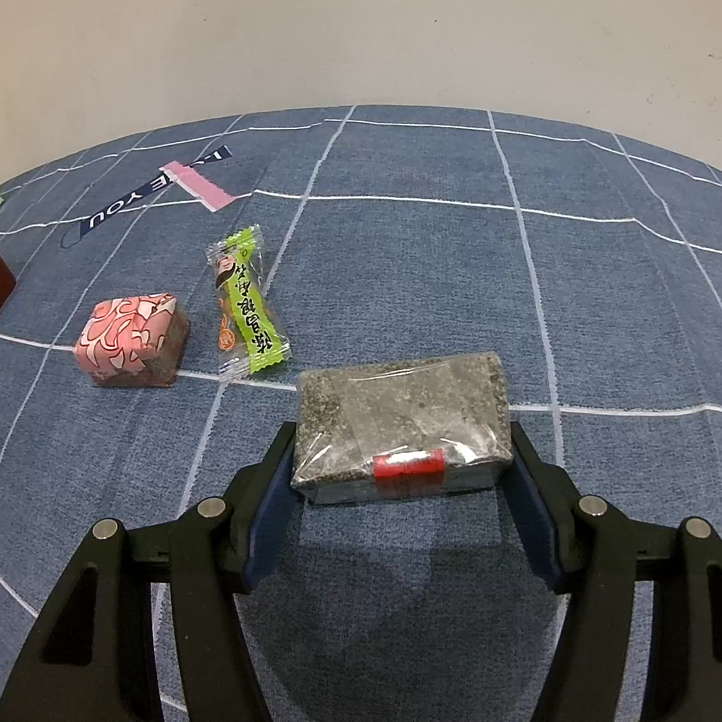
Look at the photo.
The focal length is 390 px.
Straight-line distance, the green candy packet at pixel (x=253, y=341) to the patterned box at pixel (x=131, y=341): two inches.
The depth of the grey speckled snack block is four inches.
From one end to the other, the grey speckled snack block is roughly two inches.
